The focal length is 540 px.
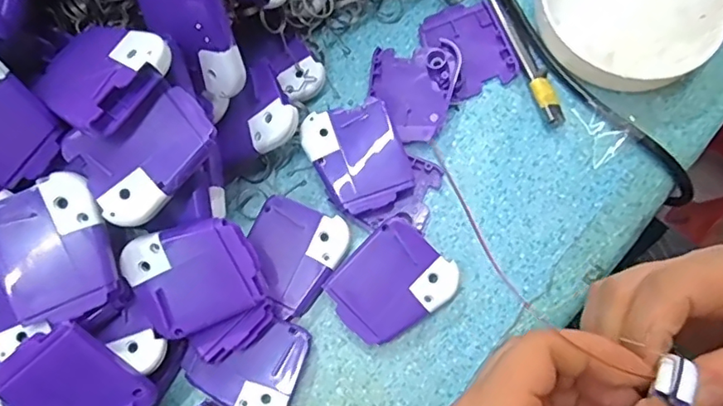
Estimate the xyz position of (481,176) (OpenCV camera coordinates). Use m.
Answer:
(0.070, -0.016, 0.316)

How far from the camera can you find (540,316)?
0.967 feet

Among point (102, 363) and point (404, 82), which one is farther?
point (404, 82)

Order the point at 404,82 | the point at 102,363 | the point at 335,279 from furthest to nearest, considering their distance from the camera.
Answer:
the point at 404,82 > the point at 335,279 > the point at 102,363

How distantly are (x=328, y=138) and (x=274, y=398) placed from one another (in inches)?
5.58

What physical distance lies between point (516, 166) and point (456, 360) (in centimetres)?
11.7

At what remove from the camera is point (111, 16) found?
0.907 feet

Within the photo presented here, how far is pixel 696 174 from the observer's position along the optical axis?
1.064 m

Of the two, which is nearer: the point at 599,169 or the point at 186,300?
the point at 186,300

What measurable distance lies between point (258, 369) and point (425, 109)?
0.173 metres

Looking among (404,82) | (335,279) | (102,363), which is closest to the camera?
(102,363)

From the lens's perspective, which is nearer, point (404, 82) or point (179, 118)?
point (179, 118)

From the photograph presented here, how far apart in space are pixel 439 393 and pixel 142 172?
0.186m

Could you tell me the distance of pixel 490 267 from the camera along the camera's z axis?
0.992 ft

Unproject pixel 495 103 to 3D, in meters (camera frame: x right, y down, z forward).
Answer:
(0.081, -0.060, 0.324)

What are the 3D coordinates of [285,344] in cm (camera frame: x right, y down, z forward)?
(-4.0, 7.4, 28.1)

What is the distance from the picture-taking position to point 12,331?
251mm

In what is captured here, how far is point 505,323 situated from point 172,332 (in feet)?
0.571

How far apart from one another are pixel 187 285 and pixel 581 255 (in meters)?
0.212

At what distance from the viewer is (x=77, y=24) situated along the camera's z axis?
0.273 m

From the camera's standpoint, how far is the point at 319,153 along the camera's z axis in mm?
301

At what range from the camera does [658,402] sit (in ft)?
0.610

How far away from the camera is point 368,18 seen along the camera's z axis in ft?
1.125
